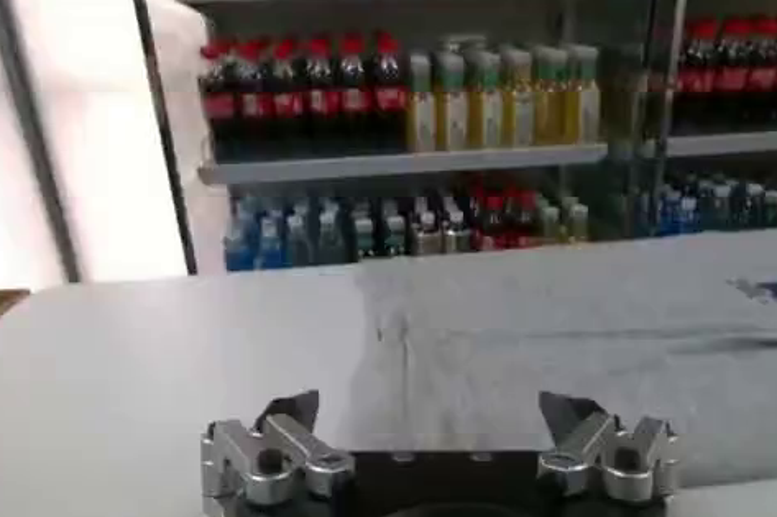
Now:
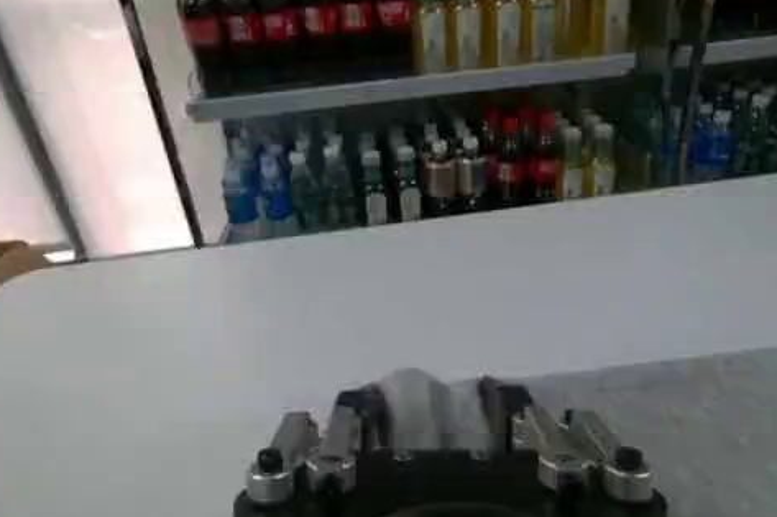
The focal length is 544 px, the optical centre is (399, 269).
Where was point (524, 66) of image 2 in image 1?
[507, 150]
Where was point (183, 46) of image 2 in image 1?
[199, 118]
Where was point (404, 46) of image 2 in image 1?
[399, 127]
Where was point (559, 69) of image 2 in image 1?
[538, 154]
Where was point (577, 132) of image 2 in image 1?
[555, 210]
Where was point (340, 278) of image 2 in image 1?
[312, 301]
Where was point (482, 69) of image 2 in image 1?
[468, 151]
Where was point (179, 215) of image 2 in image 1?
[181, 268]
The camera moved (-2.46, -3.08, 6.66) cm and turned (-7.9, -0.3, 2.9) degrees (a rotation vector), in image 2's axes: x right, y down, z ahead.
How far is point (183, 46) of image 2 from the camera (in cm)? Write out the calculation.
Match in image 1: (199, 118)
Lens distortion: small
Without the rotation = (199, 118) rotated by (7.9, 0.3, -2.9) degrees = (183, 45)
Parallax in y = 45 − 46 = -1 px, too small to triangulate
Depth by eye ≈ 105.0 cm
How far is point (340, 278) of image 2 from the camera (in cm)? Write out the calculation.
Match in image 1: (312, 301)
Lens distortion: small
Without the rotation = (312, 301) rotated by (7.9, 0.3, -2.9) degrees = (315, 230)
Parallax in y = 230 − 278 = -48 px
Pixels from centre = 230 − 269 = -39 px
Depth = (focal length × move down − pixels from centre × move ahead) / parallax = (544 × (-3.08) − (-39) × 6.66) / (-48) = (-1675.52 − (-259.74)) / (-48) = -1415.78 / (-48) = 29.5 cm
